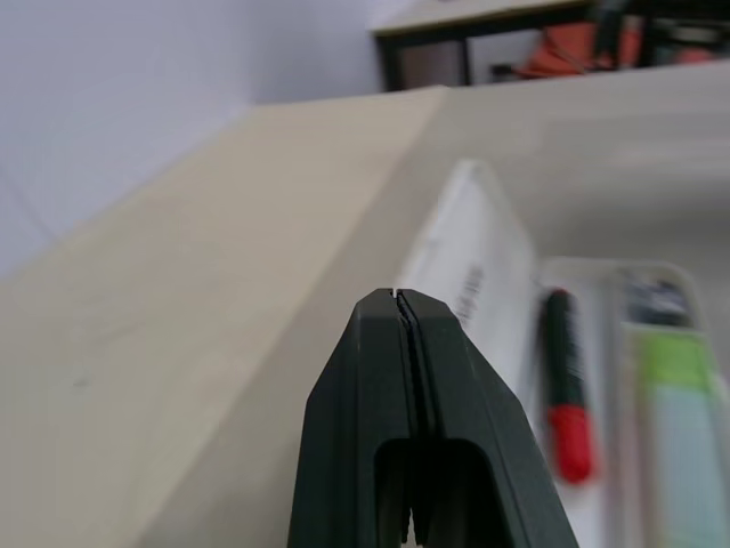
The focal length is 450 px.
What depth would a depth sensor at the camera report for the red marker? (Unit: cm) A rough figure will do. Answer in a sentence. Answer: I'd estimate 21 centimetres.
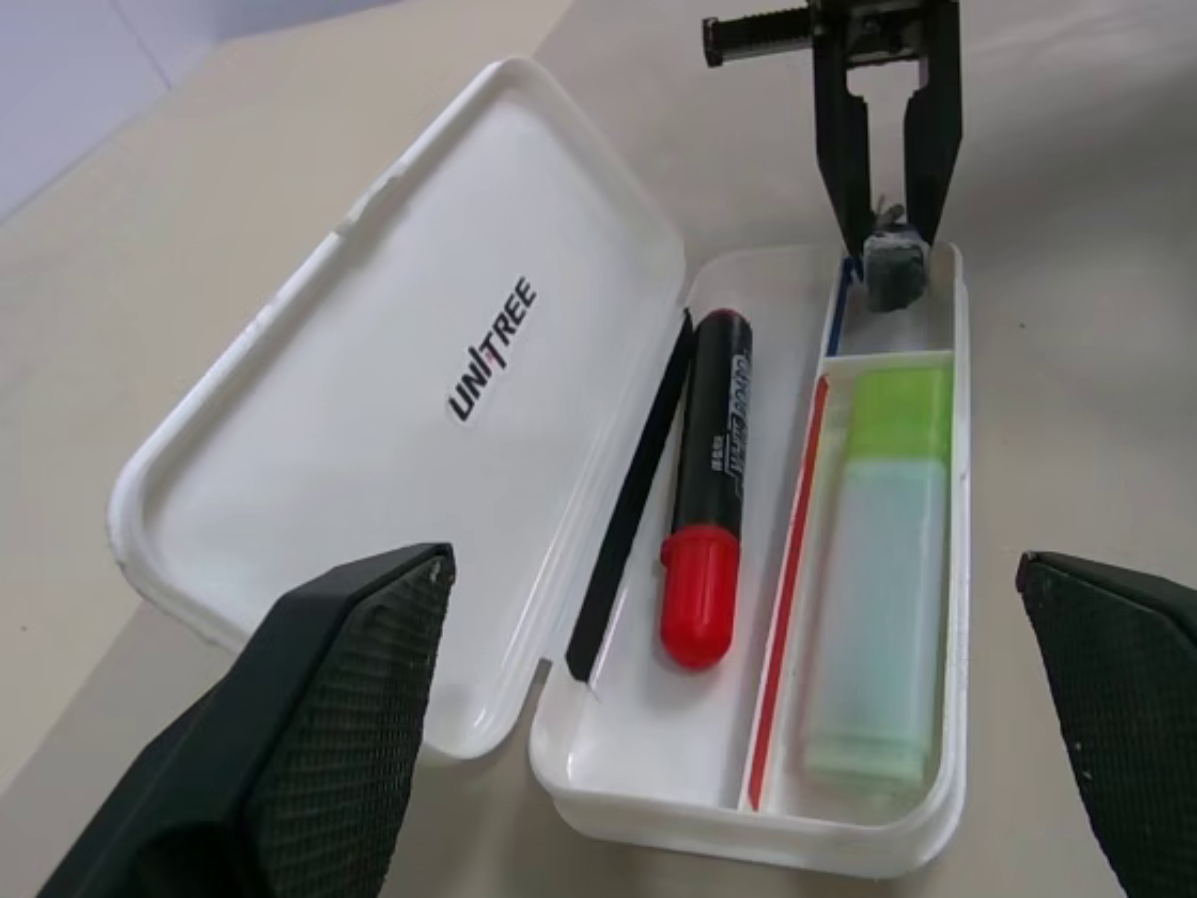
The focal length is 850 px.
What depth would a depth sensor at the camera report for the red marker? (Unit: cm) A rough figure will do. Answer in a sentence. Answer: I'd estimate 21 centimetres.
